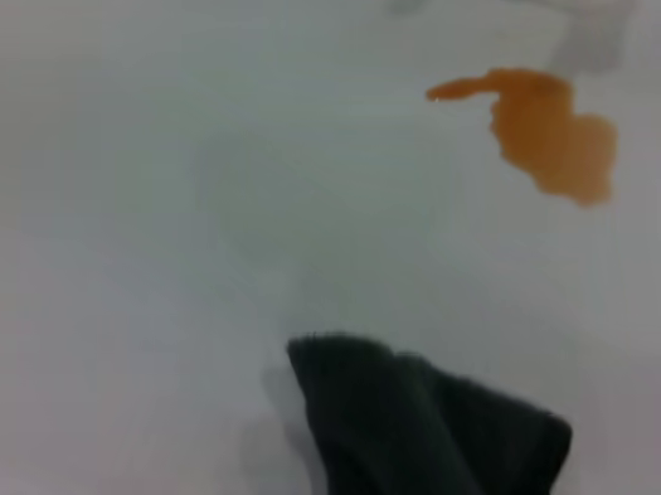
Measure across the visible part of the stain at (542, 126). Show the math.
Real size ≈ 6.6 cm
Opposite edges: (481, 77), (610, 181)
Size in pixels = √((610 − 481)² + (181 − 77)²) = 166 px
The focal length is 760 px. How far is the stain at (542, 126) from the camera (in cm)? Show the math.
Depth = focal length × real size / size in pixels = 760 × 6.6 / 166 = 30.2 cm
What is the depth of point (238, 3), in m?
0.351
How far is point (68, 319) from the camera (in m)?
0.257
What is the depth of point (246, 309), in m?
0.257
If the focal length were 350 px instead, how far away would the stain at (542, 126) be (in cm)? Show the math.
Depth = focal length × real size / size in pixels = 350 × 6.6 / 166 = 13.9 cm
